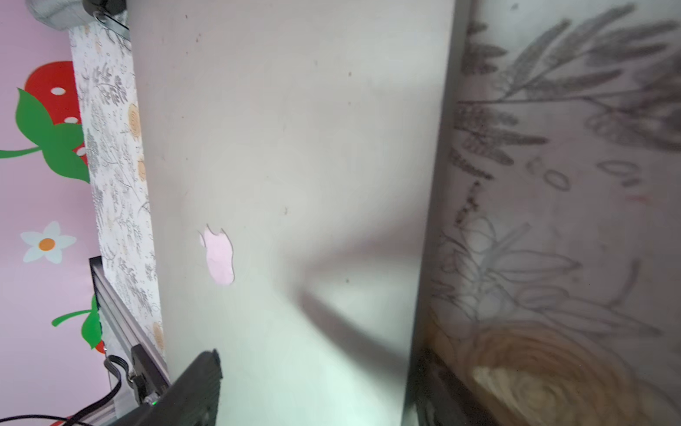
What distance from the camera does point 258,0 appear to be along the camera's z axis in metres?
0.100

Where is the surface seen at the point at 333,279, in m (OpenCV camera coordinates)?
(-0.003, 0.021, 0.103)

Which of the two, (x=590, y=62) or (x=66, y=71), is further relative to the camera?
(x=66, y=71)

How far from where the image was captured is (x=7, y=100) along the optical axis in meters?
0.342

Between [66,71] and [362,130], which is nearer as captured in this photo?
[362,130]

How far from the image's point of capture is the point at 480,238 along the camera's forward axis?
0.083 metres

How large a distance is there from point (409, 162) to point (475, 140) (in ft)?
0.054

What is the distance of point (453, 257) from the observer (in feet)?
0.284

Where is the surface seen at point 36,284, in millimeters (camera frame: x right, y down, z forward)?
(-466, 102, 408)

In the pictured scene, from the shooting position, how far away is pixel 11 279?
384mm

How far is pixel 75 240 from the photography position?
0.435 meters

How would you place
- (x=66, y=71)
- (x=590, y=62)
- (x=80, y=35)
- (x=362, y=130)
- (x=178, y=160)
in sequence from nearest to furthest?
(x=590, y=62) → (x=362, y=130) → (x=178, y=160) → (x=80, y=35) → (x=66, y=71)

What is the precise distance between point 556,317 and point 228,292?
0.443 feet

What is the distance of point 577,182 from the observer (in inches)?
2.74

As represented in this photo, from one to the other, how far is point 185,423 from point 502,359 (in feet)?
0.272

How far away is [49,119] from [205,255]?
430 mm

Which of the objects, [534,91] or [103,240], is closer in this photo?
[534,91]

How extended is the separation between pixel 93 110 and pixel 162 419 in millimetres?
381

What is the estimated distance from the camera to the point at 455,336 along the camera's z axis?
0.090m

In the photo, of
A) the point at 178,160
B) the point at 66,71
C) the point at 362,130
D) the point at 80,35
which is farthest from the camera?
the point at 66,71

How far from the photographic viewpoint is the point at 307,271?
0.110 m

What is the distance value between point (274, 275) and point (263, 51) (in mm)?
82

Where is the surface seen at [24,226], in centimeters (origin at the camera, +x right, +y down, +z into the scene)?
(-45.9, 1.9, 38.3)
